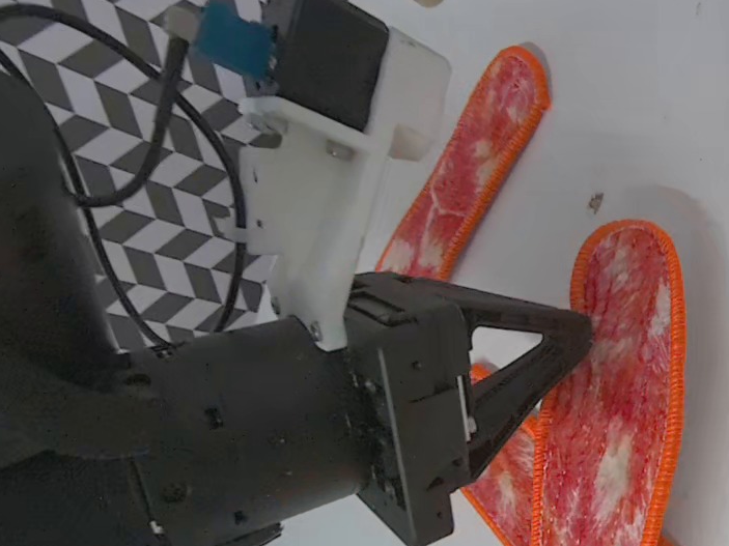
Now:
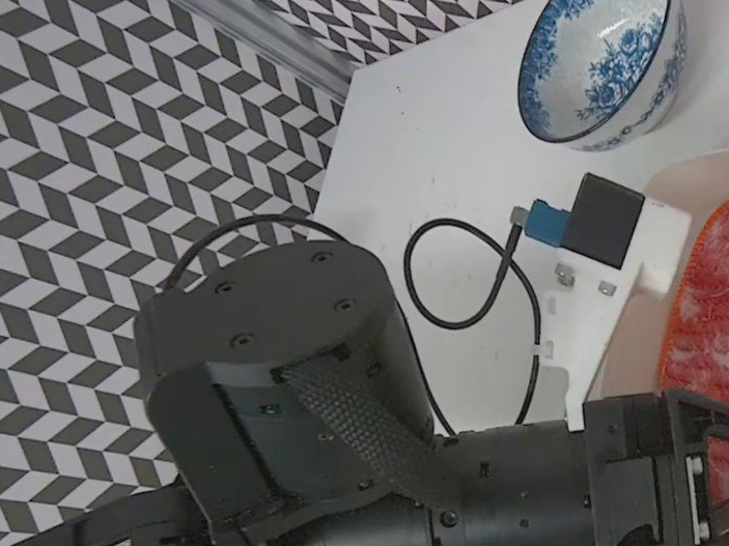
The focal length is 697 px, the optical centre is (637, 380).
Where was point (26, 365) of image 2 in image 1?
out of view
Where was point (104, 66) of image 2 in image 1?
out of view
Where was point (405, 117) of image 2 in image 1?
out of view
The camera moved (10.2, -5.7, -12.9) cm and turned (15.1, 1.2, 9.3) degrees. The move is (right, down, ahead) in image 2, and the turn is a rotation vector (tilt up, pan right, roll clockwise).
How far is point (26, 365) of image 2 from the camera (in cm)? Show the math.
Same point in image 1: out of view, so can't triangulate
Depth by eye ≈ 58.3 cm
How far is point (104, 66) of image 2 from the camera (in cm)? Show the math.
Same point in image 1: out of view, so can't triangulate
Depth by eye ≈ 61.2 cm
